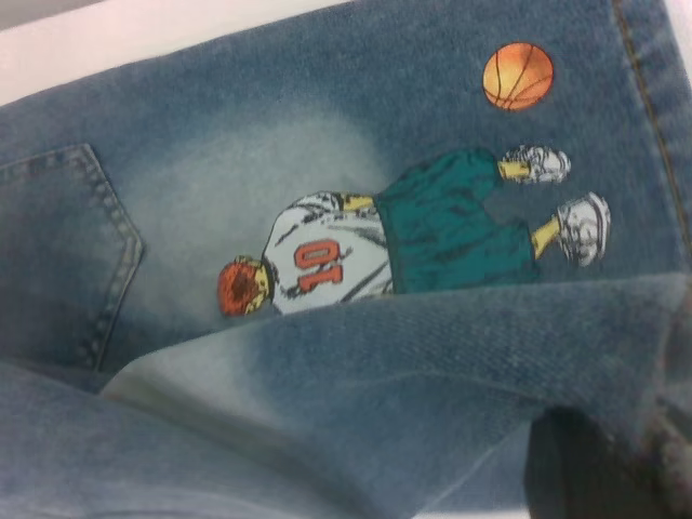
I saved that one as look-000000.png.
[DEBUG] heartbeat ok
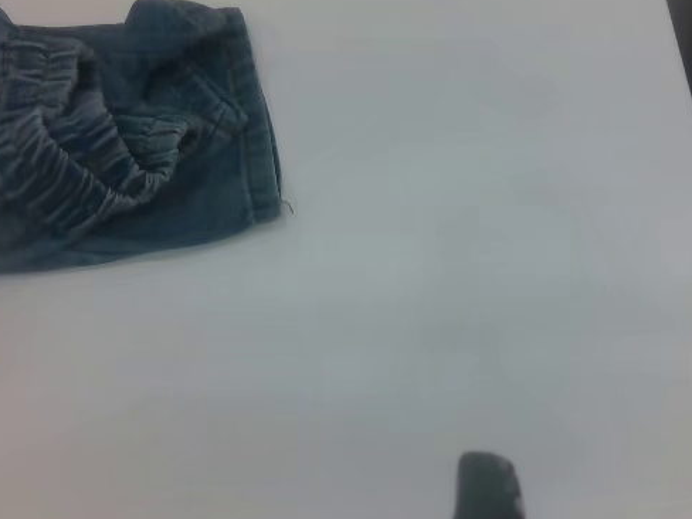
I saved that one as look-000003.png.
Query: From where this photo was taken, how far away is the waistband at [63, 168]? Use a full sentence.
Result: The waistband at [63, 168] lies at roughly 44.8 centimetres from the camera.
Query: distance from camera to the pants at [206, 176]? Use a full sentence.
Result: The depth of the pants at [206, 176] is 50.9 centimetres.
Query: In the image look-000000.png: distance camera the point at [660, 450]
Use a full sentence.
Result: The camera is separated from the point at [660, 450] by 11.8 centimetres.
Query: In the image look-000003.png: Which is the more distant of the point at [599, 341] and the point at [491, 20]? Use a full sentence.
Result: Checking the point at [599, 341] against the point at [491, 20], the farther from the camera turns out to be the point at [491, 20].
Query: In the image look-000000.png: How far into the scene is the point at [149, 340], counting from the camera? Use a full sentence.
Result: In camera coordinates, the point at [149, 340] has a depth of 31.6 centimetres.
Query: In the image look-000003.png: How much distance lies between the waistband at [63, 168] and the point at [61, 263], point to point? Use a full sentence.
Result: Taking depth into account, the waistband at [63, 168] and the point at [61, 263] are 6.4 centimetres apart.
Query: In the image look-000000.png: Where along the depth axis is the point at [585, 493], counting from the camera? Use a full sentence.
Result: As far as I can tell, the point at [585, 493] is 9.4 centimetres from the camera.
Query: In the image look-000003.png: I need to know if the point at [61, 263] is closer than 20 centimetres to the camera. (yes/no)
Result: No.
